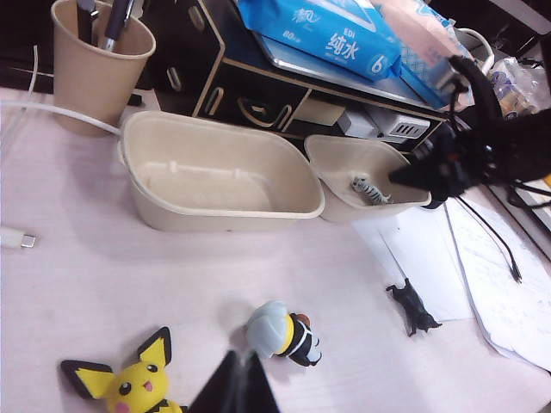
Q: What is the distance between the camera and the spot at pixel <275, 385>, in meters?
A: Roughly 0.285 meters.
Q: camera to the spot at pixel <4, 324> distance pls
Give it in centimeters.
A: 22.6 centimeters from the camera.
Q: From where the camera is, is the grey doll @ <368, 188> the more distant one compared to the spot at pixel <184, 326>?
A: yes
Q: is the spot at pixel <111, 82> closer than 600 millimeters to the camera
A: yes
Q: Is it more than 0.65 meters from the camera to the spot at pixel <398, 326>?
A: no
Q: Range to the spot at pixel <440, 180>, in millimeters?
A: Around 379 millimeters.
